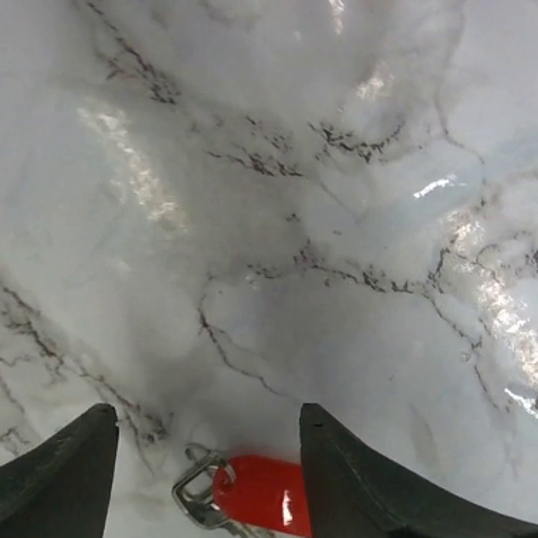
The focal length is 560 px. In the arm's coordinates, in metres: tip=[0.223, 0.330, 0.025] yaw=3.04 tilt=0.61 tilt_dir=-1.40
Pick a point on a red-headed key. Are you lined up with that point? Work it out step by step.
Red-headed key: at (257, 490)
Going straight down, the gripper lands at: (215, 399)
Error right in the picture ≈ 0.014 m
Error up in the picture ≈ -0.026 m
Picture right, in the arm's axes = (cos(yaw), sin(yaw)) = (cos(3.04), sin(3.04)) = (-0.995, 0.101)
Picture up, in the arm's axes = (-sin(yaw), cos(yaw)) = (-0.101, -0.995)
Move = error right · picture right + error up · picture up = 0.014 · (-0.995, 0.101) + (-0.026) · (-0.101, -0.995) = (-0.011, 0.027) m
Target = tip + move = (0.223, 0.330) + (-0.011, 0.027) = (0.212, 0.357) m
Distance to move = √((-0.011)² + 0.027²) = 0.029 m
Lined up (within 0.02 m)? 0.029 ≥ 0.02, so no
